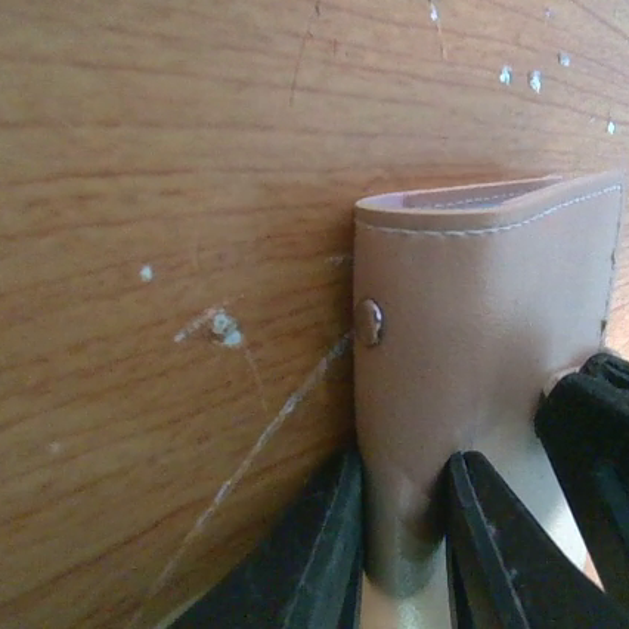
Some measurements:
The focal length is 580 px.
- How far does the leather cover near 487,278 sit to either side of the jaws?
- right by 0.012 m
